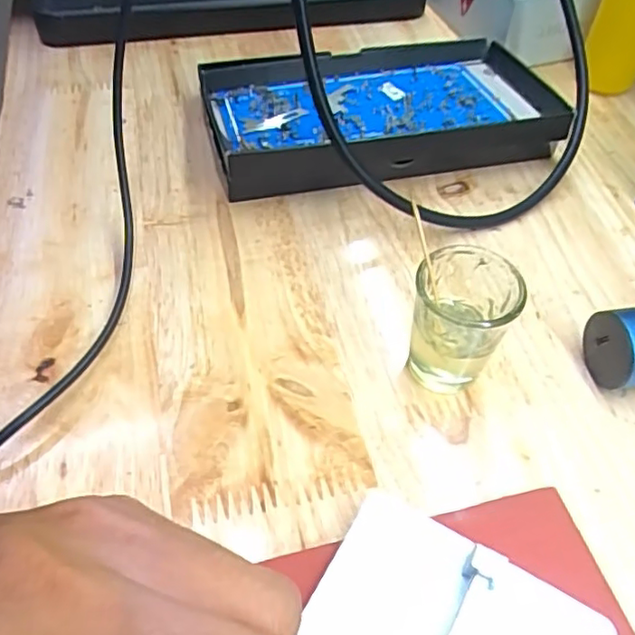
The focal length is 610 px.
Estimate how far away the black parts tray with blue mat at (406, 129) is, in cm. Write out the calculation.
Opposite edges: (211, 144), (560, 95)
Actual span ~ 18.6 cm
Span in the image = sqrt((560 - 211)**2 + (144 - 95)**2) = 352 px
Depth = focal length * actual span / span in the image = 610 * 18.6 / 352 = 32.2 cm
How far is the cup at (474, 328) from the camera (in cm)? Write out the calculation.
Opposite edges: (453, 245), (453, 392)
Actual span ~ 5.4 cm
Span in the image = 392 - 245 = 147 px
Depth = focal length * actual span / span in the image = 610 * 5.4 / 147 = 22.4 cm
